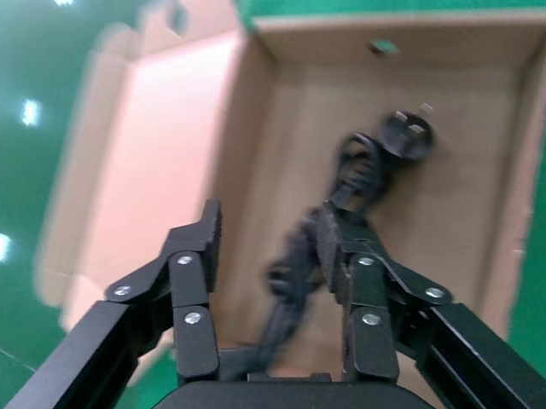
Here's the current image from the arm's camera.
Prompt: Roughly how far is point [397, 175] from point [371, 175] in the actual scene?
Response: 2.8 centimeters or so.

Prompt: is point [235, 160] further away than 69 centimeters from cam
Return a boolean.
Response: False

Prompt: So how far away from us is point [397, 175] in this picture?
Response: Close to 27.1 centimeters.

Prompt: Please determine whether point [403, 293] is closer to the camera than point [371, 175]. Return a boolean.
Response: True

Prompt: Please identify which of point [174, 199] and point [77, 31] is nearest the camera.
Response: That would be point [174, 199].

